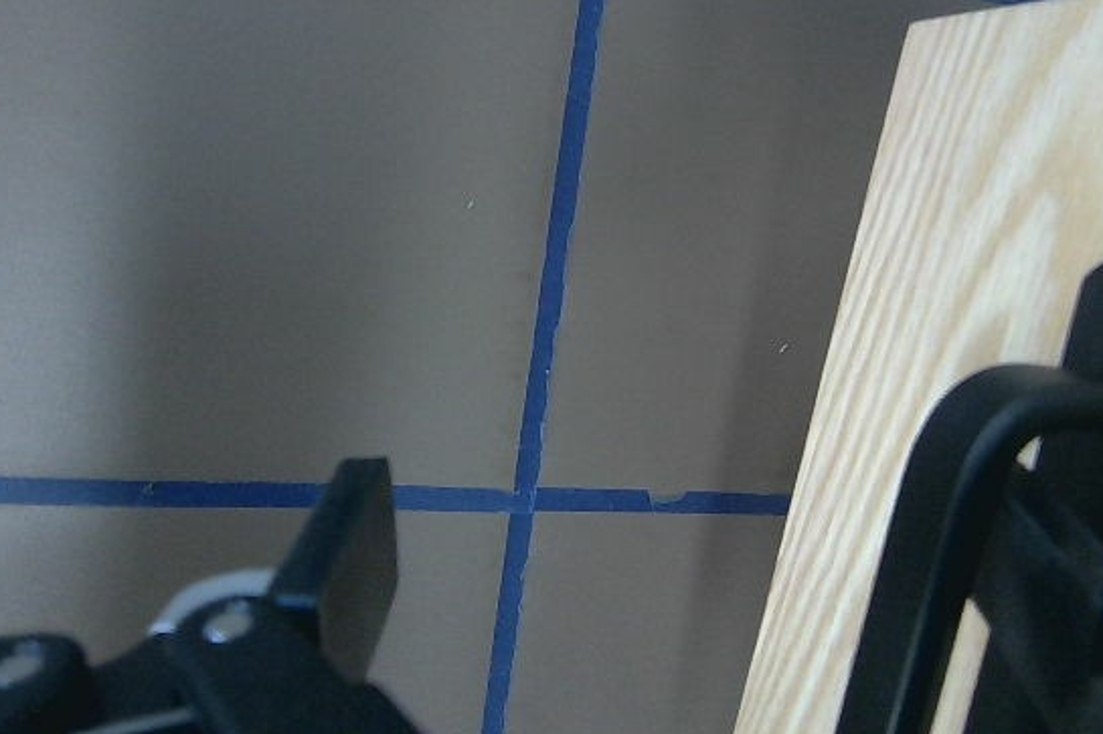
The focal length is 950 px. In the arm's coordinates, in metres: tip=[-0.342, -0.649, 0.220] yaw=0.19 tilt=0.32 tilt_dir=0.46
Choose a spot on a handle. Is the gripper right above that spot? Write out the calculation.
Handle: at (956, 538)
Going straight down, the gripper lands at: (477, 291)
Offset right in the picture ≈ 0.026 m
Offset up in the picture ≈ 0.002 m
Picture right, in the arm's axes = (cos(yaw), sin(yaw)) = (cos(0.19), sin(0.19)) = (0.982, 0.189)
Picture up, in the arm's axes = (-sin(yaw), cos(yaw)) = (-0.189, 0.982)
Move = offset right · picture right + offset up · picture up = 0.026 · (0.982, 0.189) + 0.002 · (-0.189, 0.982) = (0.025, 0.007) m
Goal = tip + move = (-0.342, -0.649) + (0.025, 0.007) = (-0.317, -0.642) m
Distance to move = √(0.025² + 0.007²) = 0.026 m
Lined up (within 0.02 m)? 0.026 ≥ 0.02, so no
